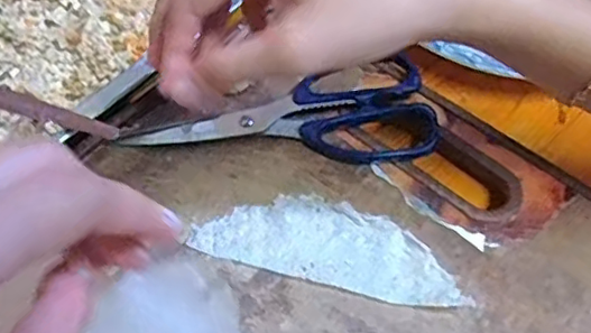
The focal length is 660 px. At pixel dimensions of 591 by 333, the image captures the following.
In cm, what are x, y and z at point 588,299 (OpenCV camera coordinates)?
(14.4, 6.6, 33.6)

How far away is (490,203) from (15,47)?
308mm

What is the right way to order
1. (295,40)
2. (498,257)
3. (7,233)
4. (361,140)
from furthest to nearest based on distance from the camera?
(361,140)
(498,257)
(295,40)
(7,233)

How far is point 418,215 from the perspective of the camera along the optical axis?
0.359 m

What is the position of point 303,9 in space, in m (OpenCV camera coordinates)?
(0.003, -0.059, 0.246)

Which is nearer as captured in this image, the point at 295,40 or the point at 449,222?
the point at 295,40

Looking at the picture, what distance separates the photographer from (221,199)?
359mm

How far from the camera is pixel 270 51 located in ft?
0.818

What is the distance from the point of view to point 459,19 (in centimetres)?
25.4

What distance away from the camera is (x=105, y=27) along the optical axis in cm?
40.6

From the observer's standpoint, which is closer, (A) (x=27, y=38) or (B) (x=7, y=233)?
(B) (x=7, y=233)

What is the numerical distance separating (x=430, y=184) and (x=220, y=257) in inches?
4.81

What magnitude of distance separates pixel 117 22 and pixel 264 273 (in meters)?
0.189

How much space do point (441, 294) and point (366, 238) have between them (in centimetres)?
4.6

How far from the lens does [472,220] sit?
0.359m

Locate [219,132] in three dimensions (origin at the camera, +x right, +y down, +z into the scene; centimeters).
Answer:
(-4.4, -1.9, 37.7)

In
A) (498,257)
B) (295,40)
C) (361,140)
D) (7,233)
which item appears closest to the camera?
(7,233)

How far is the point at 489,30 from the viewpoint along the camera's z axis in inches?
10.17

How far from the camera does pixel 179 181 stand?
36.4 centimetres

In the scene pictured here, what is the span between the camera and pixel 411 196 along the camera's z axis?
0.364 meters

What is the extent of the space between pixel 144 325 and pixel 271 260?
0.414 ft

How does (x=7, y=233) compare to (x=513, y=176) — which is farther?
(x=513, y=176)

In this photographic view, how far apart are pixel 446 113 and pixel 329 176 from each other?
83 millimetres
